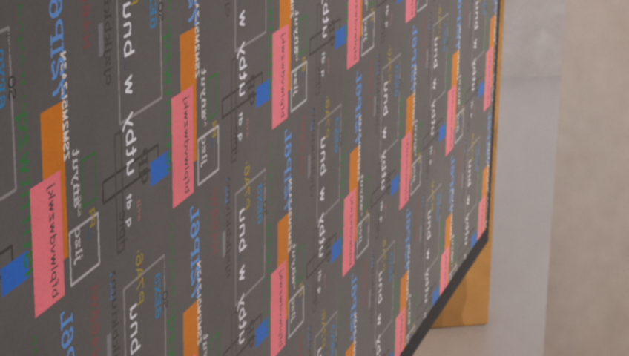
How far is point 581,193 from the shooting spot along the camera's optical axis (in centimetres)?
133.4

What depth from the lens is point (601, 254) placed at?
4.263 ft

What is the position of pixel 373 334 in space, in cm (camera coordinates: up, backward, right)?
(-6.4, -67.2, 2.4)

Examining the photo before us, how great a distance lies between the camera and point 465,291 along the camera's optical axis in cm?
308.2

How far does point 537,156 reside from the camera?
412.9cm

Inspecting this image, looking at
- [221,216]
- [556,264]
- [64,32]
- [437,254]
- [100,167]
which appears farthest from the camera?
[556,264]

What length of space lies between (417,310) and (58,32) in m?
0.398

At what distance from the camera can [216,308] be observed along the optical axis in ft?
1.605

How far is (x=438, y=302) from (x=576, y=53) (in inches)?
22.99

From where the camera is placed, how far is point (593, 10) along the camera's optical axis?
1.287 metres

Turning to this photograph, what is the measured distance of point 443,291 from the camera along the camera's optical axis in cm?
79.3

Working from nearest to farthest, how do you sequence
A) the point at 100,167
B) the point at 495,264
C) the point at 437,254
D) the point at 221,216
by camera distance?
the point at 100,167, the point at 221,216, the point at 437,254, the point at 495,264

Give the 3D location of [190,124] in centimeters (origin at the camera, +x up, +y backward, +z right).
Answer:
(1.5, -45.3, -3.4)

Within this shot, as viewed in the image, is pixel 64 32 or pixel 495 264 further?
pixel 495 264

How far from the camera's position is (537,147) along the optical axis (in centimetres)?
420.1

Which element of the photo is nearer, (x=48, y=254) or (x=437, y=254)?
(x=48, y=254)

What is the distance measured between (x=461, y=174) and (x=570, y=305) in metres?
0.598

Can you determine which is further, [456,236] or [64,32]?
[456,236]

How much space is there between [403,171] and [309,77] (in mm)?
146

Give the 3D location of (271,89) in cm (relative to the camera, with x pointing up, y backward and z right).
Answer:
(2.8, -51.5, -1.4)

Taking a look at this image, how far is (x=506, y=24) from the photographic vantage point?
481.5 cm

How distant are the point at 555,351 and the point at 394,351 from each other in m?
0.727

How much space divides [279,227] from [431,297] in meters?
0.242
